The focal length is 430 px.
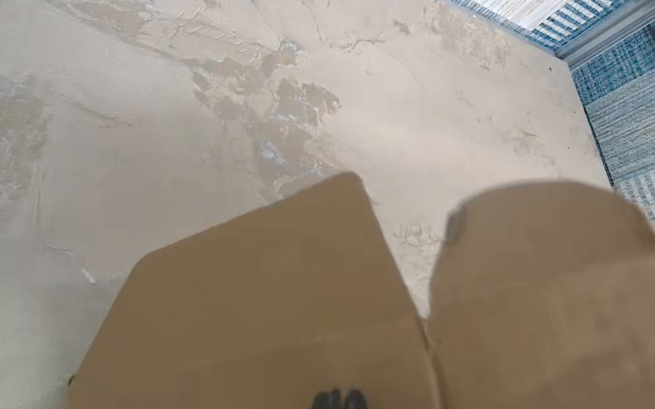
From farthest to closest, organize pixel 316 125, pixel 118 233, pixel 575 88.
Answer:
pixel 575 88
pixel 316 125
pixel 118 233

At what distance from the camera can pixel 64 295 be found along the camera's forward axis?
227 mm

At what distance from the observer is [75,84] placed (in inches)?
10.26

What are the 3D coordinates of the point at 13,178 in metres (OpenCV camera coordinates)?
(-0.165, -0.013, 0.230)

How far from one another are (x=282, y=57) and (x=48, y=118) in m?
0.177

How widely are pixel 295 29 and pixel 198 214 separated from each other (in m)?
0.187

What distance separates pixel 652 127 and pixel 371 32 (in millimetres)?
472

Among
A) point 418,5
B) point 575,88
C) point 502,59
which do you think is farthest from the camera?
point 575,88

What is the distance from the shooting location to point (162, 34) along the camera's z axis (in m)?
0.302

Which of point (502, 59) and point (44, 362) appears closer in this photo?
point (44, 362)

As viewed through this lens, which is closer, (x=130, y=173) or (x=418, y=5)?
(x=130, y=173)

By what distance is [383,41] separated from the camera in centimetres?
43.5

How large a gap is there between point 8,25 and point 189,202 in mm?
142

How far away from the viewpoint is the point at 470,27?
545mm

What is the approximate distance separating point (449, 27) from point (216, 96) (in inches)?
13.21

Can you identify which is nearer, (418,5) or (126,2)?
(126,2)

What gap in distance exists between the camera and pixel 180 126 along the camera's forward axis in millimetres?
289

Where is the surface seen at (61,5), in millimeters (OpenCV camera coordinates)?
(-169, -119, 270)

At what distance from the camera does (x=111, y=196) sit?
0.253 metres

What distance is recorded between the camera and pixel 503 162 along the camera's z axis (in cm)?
48.3

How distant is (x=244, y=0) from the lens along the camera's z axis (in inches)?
13.88

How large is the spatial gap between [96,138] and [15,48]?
65 millimetres

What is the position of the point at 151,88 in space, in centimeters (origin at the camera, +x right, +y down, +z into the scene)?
(-11.7, -7.4, 28.6)
